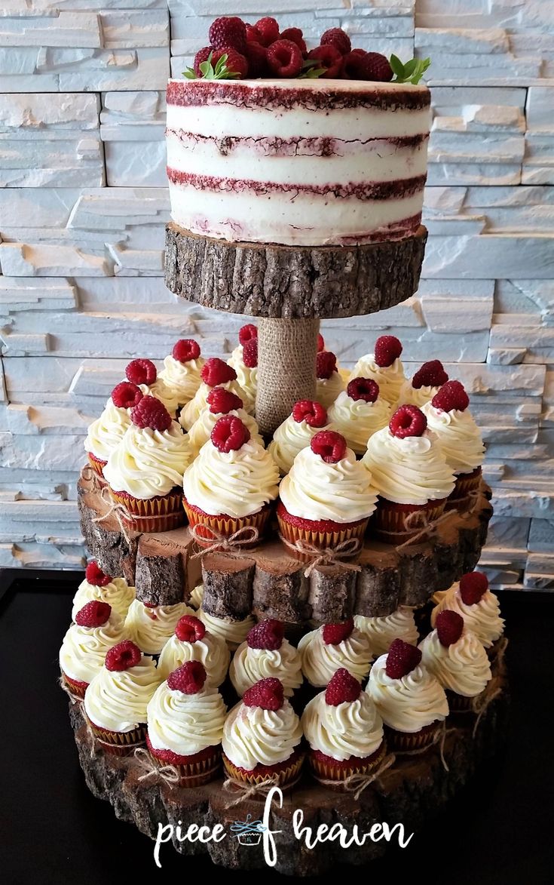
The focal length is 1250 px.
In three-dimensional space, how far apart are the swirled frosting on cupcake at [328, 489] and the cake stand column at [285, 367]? 13.4 centimetres
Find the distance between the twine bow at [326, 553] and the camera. About 89.3 centimetres from the camera.
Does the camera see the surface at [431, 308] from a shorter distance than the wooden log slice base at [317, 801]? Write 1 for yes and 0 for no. 0
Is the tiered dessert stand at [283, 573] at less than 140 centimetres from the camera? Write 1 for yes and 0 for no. 1
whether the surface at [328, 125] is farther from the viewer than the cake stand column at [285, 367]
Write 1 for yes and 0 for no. 0
